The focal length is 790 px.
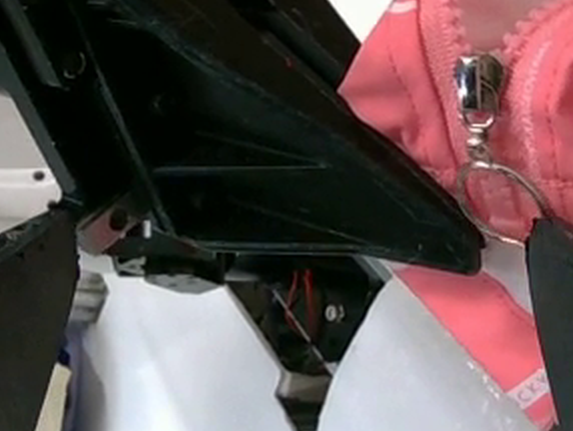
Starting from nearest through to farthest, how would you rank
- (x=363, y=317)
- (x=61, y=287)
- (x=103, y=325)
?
(x=61, y=287), (x=363, y=317), (x=103, y=325)

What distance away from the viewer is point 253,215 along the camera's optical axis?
0.201 m

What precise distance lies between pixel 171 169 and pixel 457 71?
78mm

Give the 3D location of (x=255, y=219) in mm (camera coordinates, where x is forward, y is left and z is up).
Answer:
(201, 8, -1)

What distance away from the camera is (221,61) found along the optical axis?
6.55 inches

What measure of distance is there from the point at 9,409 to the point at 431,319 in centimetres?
36.7

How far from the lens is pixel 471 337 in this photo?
18.9cm

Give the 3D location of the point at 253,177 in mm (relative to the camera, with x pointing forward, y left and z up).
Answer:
(191, 8, 9)

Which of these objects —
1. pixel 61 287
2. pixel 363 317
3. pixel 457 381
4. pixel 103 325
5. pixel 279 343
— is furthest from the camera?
pixel 103 325

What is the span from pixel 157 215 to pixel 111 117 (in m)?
0.030

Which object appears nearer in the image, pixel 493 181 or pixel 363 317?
pixel 493 181

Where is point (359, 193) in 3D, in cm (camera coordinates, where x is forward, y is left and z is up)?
(17.6, -1.6, 0.5)

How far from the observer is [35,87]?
0.185 metres

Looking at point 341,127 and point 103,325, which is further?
point 103,325

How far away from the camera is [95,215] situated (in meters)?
0.203

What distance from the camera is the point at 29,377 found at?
0.131 meters

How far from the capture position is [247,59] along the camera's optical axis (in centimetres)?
16.9

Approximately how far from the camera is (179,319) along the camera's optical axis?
729 mm

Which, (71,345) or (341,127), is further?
(71,345)

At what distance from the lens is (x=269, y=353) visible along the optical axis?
23.80 inches

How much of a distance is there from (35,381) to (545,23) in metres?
0.111

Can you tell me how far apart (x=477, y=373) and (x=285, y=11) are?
308 mm

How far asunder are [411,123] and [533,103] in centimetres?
3.1
